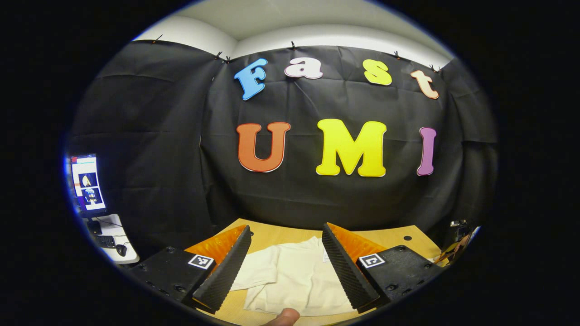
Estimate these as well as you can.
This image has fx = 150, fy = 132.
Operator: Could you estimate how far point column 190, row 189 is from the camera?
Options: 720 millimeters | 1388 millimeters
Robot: 720 millimeters
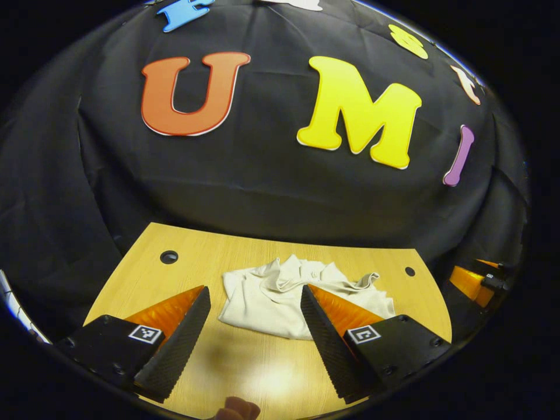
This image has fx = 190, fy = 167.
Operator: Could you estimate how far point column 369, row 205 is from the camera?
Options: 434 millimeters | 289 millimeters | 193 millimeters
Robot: 434 millimeters
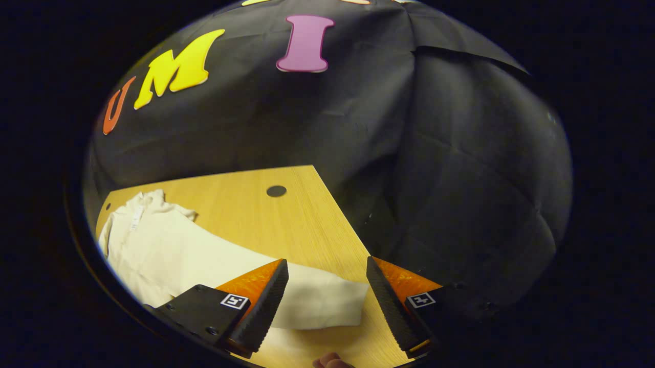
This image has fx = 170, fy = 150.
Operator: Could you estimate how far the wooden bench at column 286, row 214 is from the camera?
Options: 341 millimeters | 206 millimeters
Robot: 341 millimeters
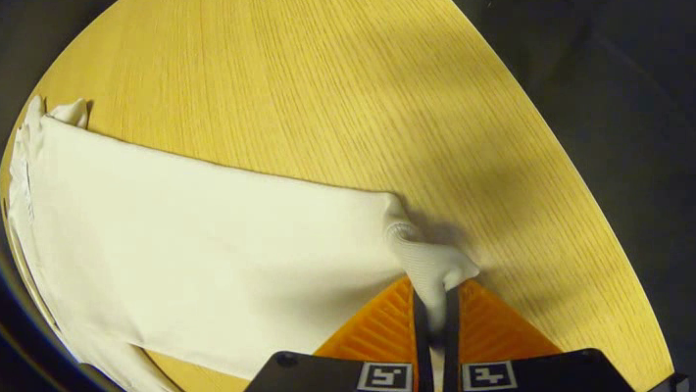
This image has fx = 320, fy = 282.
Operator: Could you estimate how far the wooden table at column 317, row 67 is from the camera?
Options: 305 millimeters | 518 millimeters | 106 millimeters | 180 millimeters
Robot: 180 millimeters
